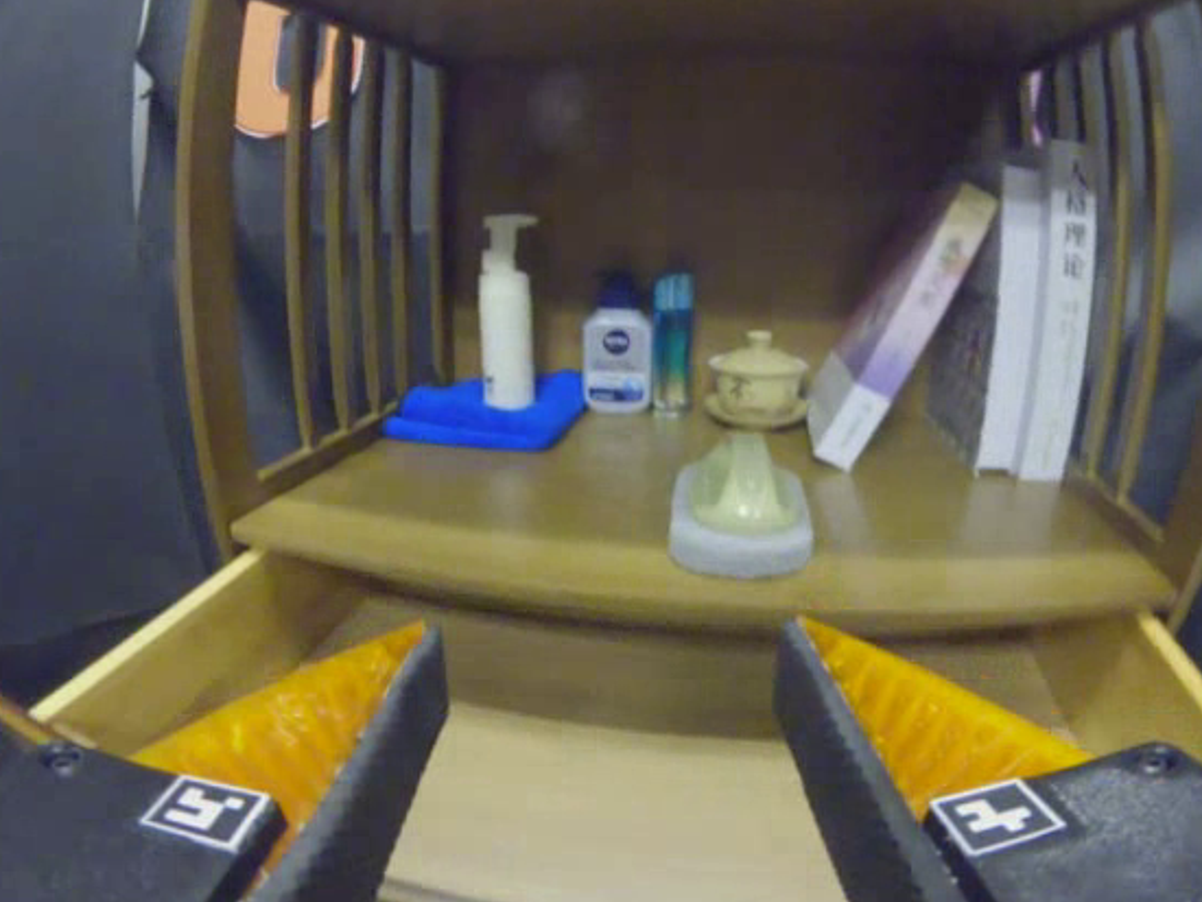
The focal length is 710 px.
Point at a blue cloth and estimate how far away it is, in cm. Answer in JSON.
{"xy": [446, 416], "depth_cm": 54.1}
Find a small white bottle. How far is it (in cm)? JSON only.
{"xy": [503, 285], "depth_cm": 57.4}
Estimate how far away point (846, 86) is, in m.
0.551
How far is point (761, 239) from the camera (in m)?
0.601
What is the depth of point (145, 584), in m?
0.967
